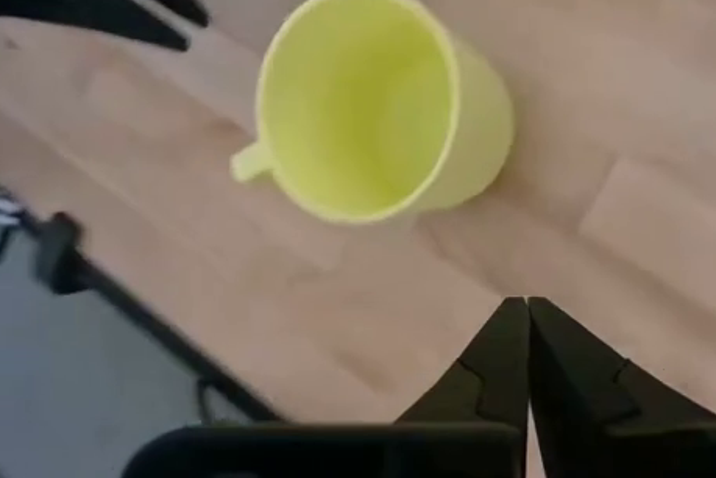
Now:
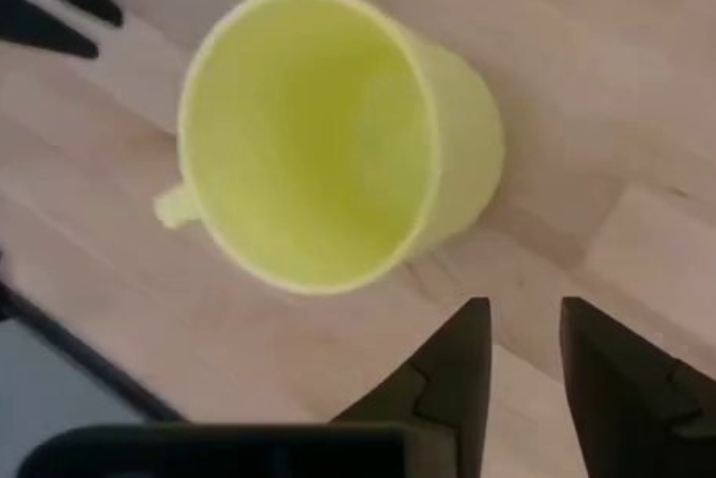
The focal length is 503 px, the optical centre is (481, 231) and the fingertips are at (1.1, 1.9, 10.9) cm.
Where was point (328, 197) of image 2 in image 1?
[365, 163]
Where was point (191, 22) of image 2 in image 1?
[257, 26]
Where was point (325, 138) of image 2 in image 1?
[365, 116]
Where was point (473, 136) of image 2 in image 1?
[488, 116]
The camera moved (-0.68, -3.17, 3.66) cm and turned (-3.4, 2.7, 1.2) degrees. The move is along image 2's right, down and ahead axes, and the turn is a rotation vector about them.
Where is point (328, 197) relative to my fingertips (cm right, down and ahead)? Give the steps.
Same point in image 1: (365, 163)
Lens distortion: small
Corrected for the turn = (365, 163) rotated by (3.4, -2.7, -1.2) degrees = (337, 134)
Parallax in y = 134 − 197 = -63 px
Pixels from centre = 134 − 231 = -97 px
Depth = (focal length × move down − pixels from centre × move ahead) ÷ parallax = (503 × (-3.17) − (-97) × 3.66) ÷ (-63) = (-1594.51 − (-355.02)) ÷ (-63) = -1239.49 ÷ (-63) = 19.7 cm
Right of the camera = (x − centre x) × depth ÷ focal length = (328 − 481) × 19.7 ÷ 503 = -6.0 cm
Down from the camera = (y − centre y) × depth ÷ focal length = (197 − 231) × 19.7 ÷ 503 = -1.3 cm
Offset = (right, down, depth) − fingertips = (-6.0, -1.3, 19.7) − (1.1, 1.9, 10.9) = (-7.1, -3.2, 8.8) cm
Is that point where the fingertips would close? no
